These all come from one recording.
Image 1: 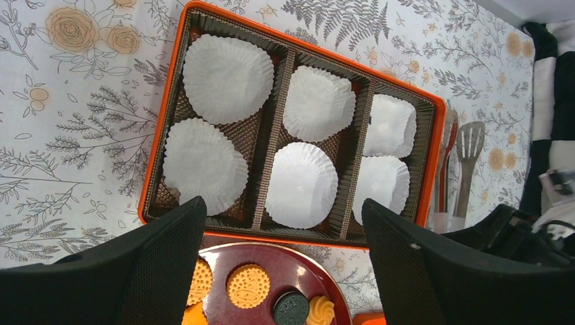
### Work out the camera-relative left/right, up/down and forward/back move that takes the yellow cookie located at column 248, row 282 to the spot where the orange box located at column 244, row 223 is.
0.1 cm to the left, 7.0 cm up, 2.1 cm back

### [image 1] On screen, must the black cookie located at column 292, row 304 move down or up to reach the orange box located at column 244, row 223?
up

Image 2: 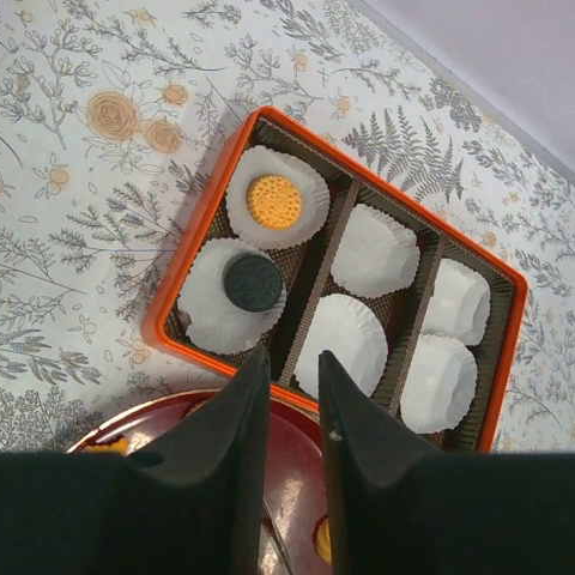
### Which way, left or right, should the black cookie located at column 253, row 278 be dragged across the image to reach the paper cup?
right

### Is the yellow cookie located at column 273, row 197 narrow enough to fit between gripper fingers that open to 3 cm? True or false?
false

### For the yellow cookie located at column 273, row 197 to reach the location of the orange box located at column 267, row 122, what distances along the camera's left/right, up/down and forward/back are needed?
0.4 cm to the left, 5.7 cm up, 2.0 cm back

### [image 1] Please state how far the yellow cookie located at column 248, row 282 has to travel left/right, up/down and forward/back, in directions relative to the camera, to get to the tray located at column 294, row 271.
5.2 cm to the right, 0.1 cm up, 3.3 cm forward

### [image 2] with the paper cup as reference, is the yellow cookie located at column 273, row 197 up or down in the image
up

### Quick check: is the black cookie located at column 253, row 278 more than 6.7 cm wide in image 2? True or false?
false

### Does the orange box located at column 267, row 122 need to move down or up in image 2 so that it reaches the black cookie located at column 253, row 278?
down

